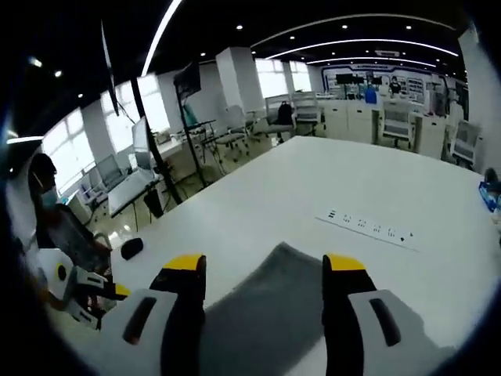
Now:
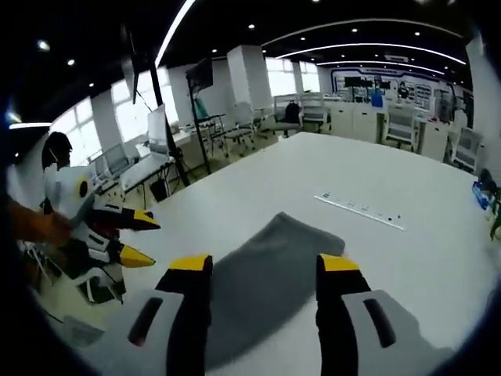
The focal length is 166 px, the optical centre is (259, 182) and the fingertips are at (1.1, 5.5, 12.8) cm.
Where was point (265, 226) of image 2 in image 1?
[265, 261]
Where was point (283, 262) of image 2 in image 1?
[287, 303]
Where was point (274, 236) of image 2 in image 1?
[275, 272]
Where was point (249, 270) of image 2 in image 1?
[249, 314]
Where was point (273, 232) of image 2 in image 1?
[274, 267]
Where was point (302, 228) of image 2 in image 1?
[306, 260]
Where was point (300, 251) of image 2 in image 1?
[306, 288]
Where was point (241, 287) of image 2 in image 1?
[242, 332]
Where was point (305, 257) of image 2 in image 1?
[311, 295]
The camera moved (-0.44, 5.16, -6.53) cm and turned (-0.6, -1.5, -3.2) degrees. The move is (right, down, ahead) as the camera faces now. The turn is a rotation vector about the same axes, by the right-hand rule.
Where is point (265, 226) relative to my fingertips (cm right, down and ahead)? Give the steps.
Same point in image 1: (265, 261)
Lens distortion: too large to triangulate
Depth ~ 38.2 cm
Right of the camera ~ 1.5 cm
Down from the camera ~ 10.3 cm
Offset = (right, down, depth) - fingertips = (1.5, 10.3, 38.2) - (1.1, 5.5, 12.8) = (0.4, 4.8, 25.4) cm
Would the fingertips close on that exact spot? no
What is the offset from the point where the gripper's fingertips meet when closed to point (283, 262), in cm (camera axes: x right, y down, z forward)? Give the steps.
Same point in image 1: (287, 303)
Lens distortion: too large to triangulate
Depth ~ 29.3 cm
Right of the camera ~ 4.7 cm
Down from the camera ~ 15.5 cm
Offset = (right, down, depth) - fingertips = (4.7, 15.5, 29.3) - (1.1, 5.5, 12.8) = (3.6, 10.0, 16.5) cm
Would the fingertips close on that exact spot? no
